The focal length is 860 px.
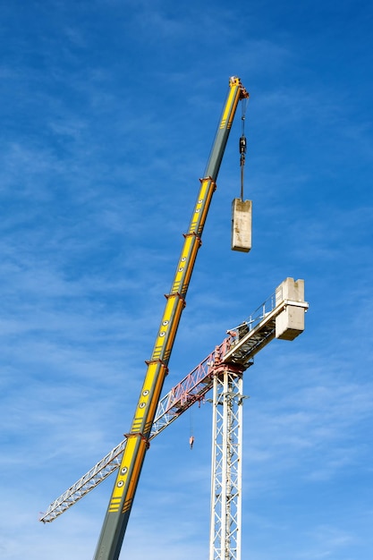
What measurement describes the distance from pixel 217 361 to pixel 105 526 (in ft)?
108

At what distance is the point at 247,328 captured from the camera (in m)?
61.6

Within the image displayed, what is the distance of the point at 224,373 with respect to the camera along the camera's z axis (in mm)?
64188

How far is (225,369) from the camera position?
210ft

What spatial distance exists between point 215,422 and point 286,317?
49.2 ft

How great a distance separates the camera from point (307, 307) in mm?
52562

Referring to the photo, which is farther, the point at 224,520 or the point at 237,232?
the point at 224,520

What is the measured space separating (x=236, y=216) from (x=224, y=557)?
2504 centimetres

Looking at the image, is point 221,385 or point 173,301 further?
point 221,385

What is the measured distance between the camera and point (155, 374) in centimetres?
3562

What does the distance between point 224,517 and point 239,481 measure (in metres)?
2.88

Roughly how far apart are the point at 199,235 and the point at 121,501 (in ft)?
50.0

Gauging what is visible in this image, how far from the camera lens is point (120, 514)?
31781mm

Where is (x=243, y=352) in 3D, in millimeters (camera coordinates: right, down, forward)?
(4143, 5211, 62375)

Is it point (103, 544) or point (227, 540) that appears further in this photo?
point (227, 540)

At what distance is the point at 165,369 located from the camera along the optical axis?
36031 mm

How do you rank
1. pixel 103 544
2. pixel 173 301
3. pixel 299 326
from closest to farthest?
pixel 103 544 < pixel 173 301 < pixel 299 326

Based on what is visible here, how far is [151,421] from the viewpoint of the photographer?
34188 mm

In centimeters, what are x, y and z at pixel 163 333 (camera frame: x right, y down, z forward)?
(-101, 232, 3750)

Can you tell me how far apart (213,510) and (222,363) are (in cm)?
1066

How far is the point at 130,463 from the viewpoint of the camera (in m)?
33.3

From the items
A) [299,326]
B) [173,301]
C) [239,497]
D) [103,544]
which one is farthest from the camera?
[239,497]

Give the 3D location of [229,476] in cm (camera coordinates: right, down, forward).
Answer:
(303, 1387, 6088)
